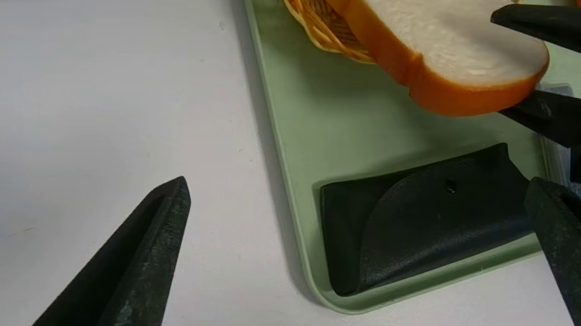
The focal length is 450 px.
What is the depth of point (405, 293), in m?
0.309
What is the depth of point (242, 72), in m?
0.291
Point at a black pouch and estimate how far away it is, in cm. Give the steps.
Location: (409, 220)
Endpoints: (414, 168), (437, 266)
Apparent span = √((437 − 414)² + (266 − 168)²) = 101 px
True span ≈ 6.5 cm
Depth = focal length × true span / apparent span = 450 × 6.5 / 101 = 29.0 cm
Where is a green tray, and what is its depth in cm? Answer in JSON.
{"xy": [353, 130], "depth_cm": 31.3}
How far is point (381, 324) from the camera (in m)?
0.311
